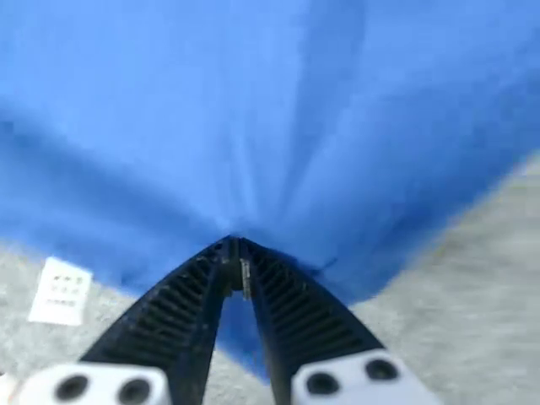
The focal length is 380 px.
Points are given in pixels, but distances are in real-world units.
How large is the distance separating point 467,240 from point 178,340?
91 millimetres

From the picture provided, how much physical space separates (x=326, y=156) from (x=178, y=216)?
0.057 m

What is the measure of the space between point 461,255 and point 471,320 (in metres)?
0.032

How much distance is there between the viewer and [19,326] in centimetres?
18.2

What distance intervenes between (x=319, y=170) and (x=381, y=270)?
4.2 centimetres

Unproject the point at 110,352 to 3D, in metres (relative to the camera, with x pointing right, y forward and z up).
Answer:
(-0.033, 0.082, -0.033)

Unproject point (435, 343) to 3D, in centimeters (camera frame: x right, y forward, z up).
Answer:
(6.6, 14.9, -5.6)

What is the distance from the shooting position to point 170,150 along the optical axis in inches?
5.01

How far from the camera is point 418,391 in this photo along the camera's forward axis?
72mm

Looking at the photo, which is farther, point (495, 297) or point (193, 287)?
point (495, 297)

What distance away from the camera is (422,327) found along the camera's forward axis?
144mm

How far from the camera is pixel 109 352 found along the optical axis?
0.082 meters

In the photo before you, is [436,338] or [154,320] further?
[436,338]

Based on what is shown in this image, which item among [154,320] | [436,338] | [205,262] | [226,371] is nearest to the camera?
[154,320]

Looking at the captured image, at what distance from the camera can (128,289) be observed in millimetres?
150

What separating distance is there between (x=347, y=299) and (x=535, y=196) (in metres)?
0.067

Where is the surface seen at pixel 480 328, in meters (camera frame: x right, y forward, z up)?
(0.079, 0.141, -0.048)

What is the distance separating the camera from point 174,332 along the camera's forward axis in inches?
3.48

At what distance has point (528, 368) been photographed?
0.491 feet

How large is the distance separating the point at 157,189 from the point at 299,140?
5.3cm

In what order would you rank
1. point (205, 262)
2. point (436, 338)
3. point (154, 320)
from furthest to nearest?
point (436, 338), point (205, 262), point (154, 320)

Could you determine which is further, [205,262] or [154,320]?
[205,262]

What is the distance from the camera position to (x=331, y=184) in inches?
4.80
